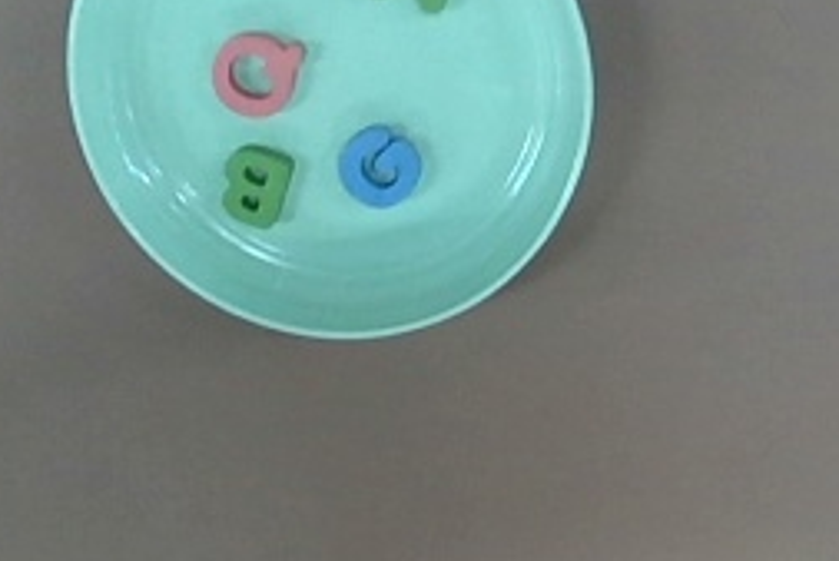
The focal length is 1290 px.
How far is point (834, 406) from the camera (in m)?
0.544
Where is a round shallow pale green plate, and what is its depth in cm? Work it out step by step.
Position in the image: (329, 68)
Edges: (71, 78), (591, 78)
Size in the image = 591 - 71 = 520 px
Physical size: about 19.6 cm
Distance = focal length * physical size / size in the image = 1290 * 19.6 / 520 = 48.6 cm
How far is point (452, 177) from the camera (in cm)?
51.2
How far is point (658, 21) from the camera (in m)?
0.489
